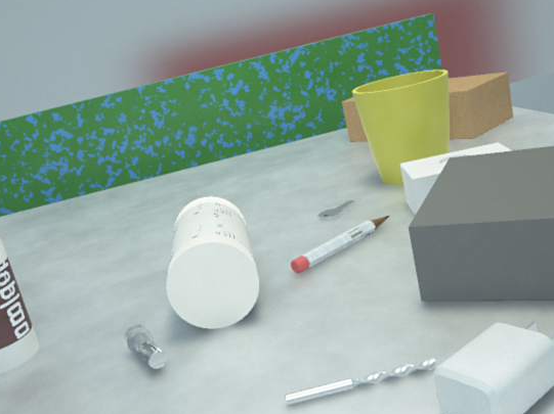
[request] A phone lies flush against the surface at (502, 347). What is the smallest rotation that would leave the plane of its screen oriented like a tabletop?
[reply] 0 deg
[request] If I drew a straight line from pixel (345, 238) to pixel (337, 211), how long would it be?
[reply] 8.0 cm
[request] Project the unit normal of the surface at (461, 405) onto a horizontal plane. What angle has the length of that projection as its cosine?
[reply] 0 deg
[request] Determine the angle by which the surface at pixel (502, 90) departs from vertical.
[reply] 0 deg
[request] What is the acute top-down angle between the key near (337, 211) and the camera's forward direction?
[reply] 48 deg
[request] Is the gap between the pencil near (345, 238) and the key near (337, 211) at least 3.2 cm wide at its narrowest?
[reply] yes
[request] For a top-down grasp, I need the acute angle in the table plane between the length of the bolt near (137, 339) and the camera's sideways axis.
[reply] 60 deg
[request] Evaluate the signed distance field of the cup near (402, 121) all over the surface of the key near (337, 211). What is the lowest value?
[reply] 4.9 cm
